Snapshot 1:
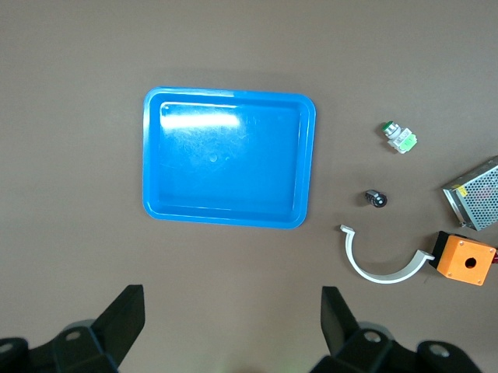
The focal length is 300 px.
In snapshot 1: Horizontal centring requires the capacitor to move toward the left.
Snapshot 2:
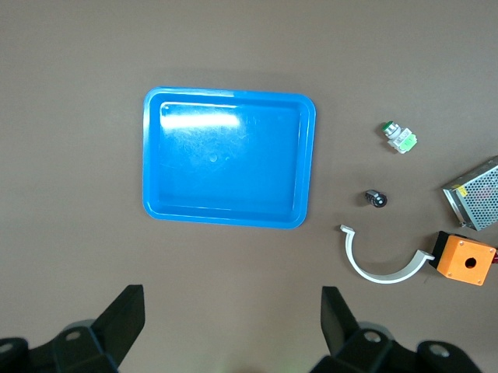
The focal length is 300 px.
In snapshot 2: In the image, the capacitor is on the right.
